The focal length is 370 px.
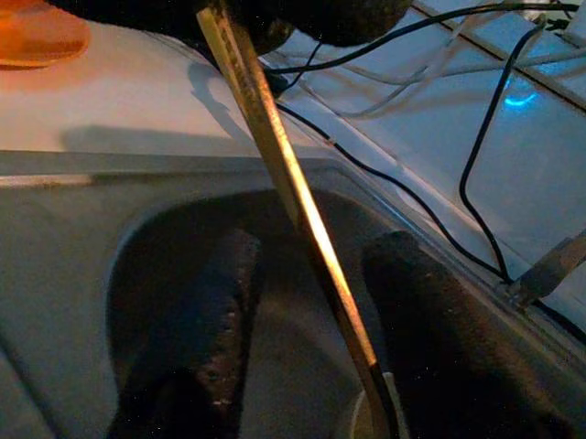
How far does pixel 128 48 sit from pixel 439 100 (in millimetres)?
366

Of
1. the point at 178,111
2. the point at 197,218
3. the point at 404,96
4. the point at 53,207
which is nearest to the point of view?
the point at 53,207

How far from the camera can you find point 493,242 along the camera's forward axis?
42.7 cm

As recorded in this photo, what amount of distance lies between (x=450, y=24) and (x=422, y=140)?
0.136 m

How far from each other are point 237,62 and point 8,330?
10.6 centimetres

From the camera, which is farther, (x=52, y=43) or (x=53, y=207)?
(x=52, y=43)

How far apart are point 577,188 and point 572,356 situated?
0.587ft

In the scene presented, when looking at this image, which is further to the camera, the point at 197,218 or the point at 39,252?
the point at 197,218

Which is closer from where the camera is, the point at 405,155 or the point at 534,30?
the point at 534,30

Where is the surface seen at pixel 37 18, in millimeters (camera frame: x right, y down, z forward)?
(-191, -147, 274)

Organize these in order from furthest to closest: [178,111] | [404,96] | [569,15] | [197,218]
[404,96]
[569,15]
[178,111]
[197,218]

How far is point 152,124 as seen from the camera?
27.6cm

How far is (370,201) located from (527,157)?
7.52 inches

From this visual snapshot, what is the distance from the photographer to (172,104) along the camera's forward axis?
1.080 feet

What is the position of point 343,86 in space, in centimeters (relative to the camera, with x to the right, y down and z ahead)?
(7.3, -18.0, 51.3)

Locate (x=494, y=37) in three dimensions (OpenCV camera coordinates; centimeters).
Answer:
(22.9, -20.0, 40.9)

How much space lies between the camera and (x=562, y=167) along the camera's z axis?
40.6cm

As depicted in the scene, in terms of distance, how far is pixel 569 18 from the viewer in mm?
375

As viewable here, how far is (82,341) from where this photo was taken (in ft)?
0.390

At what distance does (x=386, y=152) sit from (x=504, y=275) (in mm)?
212

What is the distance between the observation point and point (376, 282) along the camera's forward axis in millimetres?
90

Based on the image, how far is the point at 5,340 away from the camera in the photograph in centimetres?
10.7

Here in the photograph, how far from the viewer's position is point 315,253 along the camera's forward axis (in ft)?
0.251
